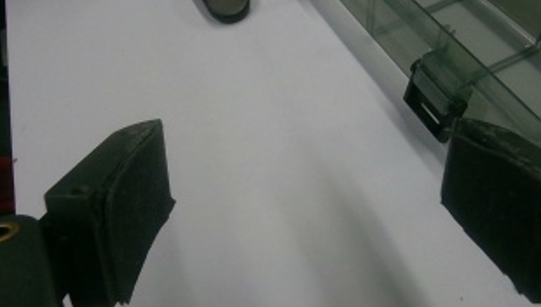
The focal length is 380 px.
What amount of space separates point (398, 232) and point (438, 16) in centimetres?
12.1

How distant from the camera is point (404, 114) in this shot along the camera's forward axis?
0.555 ft

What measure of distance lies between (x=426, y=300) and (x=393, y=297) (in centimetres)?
1.1

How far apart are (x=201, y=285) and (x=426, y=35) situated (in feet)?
0.422

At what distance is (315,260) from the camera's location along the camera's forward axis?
14.3cm

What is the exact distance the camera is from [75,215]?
0.219 feet

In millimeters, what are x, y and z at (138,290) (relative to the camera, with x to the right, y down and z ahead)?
(-50, 52, 147)

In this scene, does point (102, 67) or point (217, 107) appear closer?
point (217, 107)

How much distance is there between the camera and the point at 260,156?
17.0cm

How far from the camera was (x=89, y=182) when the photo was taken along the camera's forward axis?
70mm

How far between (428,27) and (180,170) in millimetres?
119

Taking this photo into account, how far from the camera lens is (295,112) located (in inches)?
7.02

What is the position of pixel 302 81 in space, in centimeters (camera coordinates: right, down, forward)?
(1.6, -3.6, 18.7)

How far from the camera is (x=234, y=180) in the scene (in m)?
0.166

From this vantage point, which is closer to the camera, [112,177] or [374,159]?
[112,177]

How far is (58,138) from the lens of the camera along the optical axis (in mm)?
194

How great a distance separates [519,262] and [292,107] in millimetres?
120

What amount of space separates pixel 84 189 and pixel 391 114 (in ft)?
0.448

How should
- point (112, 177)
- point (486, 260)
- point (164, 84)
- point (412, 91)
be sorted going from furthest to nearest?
point (164, 84) → point (412, 91) → point (486, 260) → point (112, 177)

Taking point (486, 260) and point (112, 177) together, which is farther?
point (486, 260)

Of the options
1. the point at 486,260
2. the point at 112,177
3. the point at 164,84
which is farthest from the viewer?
the point at 164,84

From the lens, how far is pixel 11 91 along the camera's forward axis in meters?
0.220

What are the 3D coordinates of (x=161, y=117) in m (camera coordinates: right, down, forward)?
(-0.054, -0.018, 0.191)
